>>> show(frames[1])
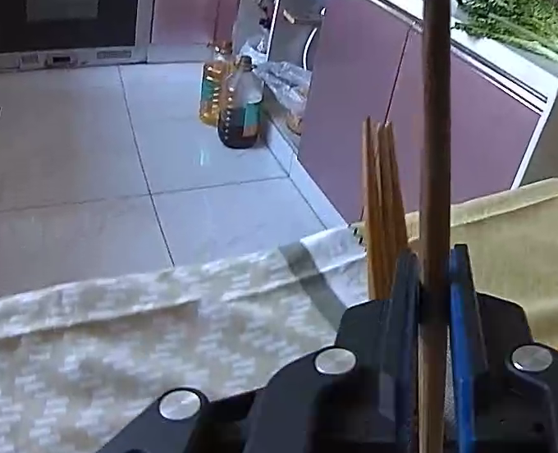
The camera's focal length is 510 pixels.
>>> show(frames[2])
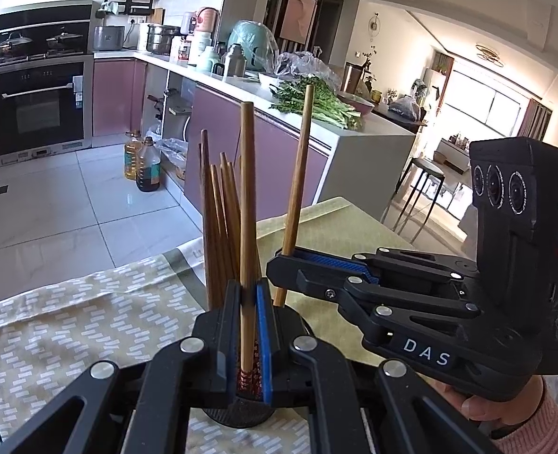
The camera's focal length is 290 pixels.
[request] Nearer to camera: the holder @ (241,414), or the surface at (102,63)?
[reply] holder @ (241,414)
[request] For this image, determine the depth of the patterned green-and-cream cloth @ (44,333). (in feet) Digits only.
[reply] 0.7
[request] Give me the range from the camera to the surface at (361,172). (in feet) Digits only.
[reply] 3.1
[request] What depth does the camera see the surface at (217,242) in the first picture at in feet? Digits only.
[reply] 5.0
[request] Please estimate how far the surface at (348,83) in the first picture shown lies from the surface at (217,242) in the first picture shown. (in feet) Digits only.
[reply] 2.0
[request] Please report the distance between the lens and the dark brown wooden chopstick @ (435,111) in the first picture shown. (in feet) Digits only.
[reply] 0.3
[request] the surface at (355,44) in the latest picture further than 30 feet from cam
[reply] no
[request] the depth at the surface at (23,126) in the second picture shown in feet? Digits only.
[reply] 4.7
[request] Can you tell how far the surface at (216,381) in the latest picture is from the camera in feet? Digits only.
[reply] 0.2
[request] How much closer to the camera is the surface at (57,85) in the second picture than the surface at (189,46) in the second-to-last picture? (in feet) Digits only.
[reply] 3.1
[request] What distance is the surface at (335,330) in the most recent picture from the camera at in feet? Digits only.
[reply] 1.1
